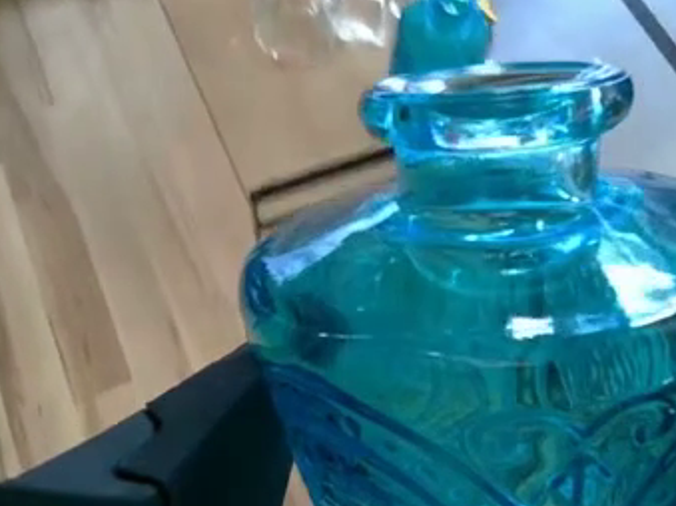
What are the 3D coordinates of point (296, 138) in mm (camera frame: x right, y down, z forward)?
(-28, -81, 466)

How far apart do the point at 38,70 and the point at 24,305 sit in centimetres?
23.7

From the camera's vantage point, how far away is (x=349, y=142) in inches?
18.42

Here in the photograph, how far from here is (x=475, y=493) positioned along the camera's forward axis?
0.066 m

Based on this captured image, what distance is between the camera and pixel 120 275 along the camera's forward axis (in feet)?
1.872

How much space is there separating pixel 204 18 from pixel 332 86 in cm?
11.1

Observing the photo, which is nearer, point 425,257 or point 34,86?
point 425,257

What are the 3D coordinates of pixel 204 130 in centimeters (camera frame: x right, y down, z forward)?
(-12.4, -11.7, 63.7)

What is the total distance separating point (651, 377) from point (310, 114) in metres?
0.435

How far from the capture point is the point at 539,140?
0.071 meters

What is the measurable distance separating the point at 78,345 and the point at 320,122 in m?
0.262

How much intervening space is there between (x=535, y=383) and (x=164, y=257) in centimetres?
54.6

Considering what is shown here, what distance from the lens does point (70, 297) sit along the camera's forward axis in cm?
56.0

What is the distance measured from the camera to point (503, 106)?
0.072 meters

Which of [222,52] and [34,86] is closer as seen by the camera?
[222,52]

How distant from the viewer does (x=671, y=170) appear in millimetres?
1681

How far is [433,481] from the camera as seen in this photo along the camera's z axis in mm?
67

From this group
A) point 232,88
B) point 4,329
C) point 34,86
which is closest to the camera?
point 232,88

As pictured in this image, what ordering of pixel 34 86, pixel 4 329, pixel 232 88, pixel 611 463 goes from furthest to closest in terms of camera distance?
pixel 34 86
pixel 4 329
pixel 232 88
pixel 611 463

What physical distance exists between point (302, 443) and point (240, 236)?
1.704ft

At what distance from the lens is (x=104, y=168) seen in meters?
0.612

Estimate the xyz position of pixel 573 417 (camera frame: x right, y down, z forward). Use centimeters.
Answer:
(2.2, 1.6, 6.0)

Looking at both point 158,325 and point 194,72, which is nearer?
point 194,72
